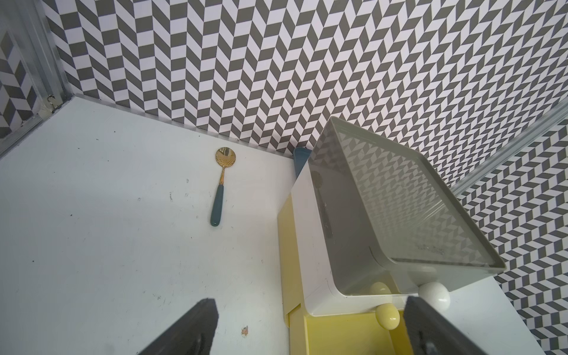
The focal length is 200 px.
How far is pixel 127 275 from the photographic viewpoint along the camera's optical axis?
25.4 centimetres

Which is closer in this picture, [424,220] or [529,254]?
[424,220]

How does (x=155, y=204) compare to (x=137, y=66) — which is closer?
(x=155, y=204)

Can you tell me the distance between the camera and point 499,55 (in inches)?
18.97

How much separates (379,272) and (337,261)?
46mm

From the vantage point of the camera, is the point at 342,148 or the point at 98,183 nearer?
the point at 342,148

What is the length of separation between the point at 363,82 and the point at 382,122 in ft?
0.439

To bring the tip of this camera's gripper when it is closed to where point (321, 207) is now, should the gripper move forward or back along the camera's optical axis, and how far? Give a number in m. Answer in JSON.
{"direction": "forward", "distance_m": 0.158}

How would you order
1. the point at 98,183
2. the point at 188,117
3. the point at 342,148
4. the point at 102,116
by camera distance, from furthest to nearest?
the point at 188,117 > the point at 102,116 > the point at 98,183 > the point at 342,148

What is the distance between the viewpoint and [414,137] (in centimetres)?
61.7

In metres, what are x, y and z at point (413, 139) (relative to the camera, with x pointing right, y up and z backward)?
(0.350, 0.148, -0.624)

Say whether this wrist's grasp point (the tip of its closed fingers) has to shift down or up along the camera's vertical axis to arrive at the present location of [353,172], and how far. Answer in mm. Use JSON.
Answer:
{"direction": "up", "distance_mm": 69}

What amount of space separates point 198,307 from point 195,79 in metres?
0.452

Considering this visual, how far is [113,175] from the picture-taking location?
0.324m

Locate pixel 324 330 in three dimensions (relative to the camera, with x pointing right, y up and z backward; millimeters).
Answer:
(35, -207, -313)

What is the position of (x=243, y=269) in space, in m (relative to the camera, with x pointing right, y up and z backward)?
(-0.095, -0.121, -0.320)

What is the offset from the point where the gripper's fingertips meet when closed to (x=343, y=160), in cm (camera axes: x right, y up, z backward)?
(4.8, 8.1, -12.8)

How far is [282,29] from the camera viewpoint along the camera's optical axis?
375 mm

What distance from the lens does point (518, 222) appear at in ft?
2.198

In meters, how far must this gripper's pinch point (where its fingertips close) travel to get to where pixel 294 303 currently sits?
0.206

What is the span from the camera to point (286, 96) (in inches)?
18.42

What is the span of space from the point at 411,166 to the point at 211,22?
41.3 centimetres

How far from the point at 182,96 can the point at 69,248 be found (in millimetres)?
315

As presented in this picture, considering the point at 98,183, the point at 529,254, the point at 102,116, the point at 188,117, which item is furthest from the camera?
the point at 529,254

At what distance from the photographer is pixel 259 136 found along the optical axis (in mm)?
526

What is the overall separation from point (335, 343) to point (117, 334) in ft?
0.928

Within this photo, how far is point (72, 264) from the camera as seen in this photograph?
239 millimetres
